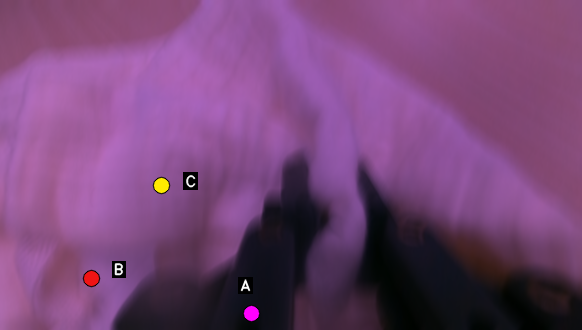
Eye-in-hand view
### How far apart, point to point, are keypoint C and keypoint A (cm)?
Around 7.0 centimeters.

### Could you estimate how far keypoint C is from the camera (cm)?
It's 10.6 centimeters away.

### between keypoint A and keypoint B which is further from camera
Keypoint B is more distant.

